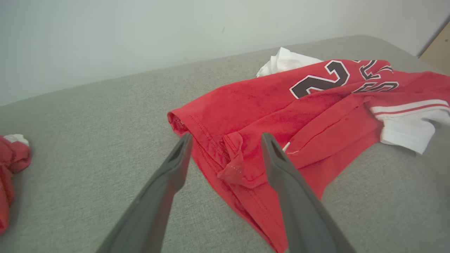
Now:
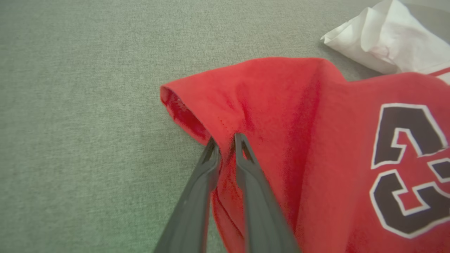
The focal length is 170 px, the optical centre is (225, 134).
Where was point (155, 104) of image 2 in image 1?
[165, 128]
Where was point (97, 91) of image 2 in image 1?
[134, 128]
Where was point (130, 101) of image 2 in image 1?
[152, 129]
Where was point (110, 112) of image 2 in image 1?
[142, 136]
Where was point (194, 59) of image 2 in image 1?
[183, 103]
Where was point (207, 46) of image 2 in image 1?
[189, 96]
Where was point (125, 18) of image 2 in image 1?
[142, 91]
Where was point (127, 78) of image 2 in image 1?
[148, 119]
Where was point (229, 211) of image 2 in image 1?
[212, 169]
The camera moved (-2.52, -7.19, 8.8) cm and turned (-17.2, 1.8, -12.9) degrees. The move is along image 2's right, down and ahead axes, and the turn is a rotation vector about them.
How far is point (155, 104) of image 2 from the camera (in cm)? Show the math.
In image 1: (165, 128)
Lens distortion: small
Corrected for the turn = (165, 128) rotated by (17.2, -1.8, 12.9) degrees = (164, 59)
Shift in y = 59 - 104 = -45 px
Pixels from centre = 59 - 134 = -75 px
Depth = (focal length * move down - pixels from centre * move ahead) / shift = (170 * (-7.19) - (-75) * 8.8) / (-45) = (-1222.3 - (-660)) / (-45) = -562.3 / (-45) = 12.5 cm
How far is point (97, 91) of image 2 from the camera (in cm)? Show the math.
In image 1: (134, 128)
Lens distortion: small
Corrected for the turn = (134, 128) rotated by (17.2, -1.8, 12.9) degrees = (130, 51)
Shift in y = 51 - 91 = -40 px
Pixels from centre = 51 - 134 = -83 px
Depth = (focal length * move down - pixels from centre * move ahead) / shift = (170 * (-7.19) - (-83) * 8.8) / (-40) = (-1222.3 - (-730.4)) / (-40) = -491.9 / (-40) = 12.3 cm
